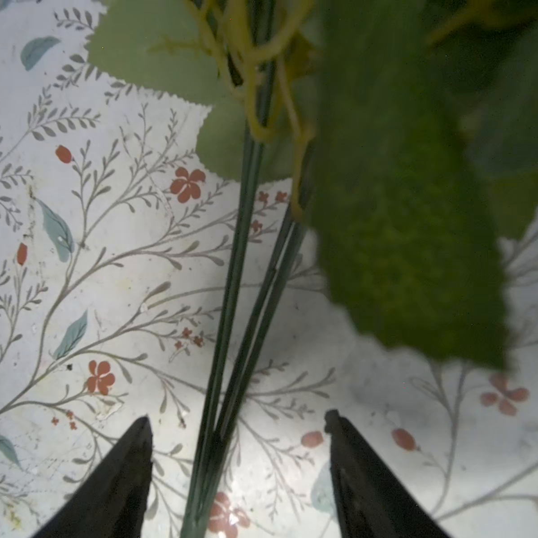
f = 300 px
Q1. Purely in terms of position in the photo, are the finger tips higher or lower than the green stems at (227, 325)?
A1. lower

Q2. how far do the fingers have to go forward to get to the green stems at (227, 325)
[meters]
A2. 0.034

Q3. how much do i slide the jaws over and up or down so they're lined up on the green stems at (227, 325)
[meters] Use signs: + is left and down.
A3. (0.005, -0.013)

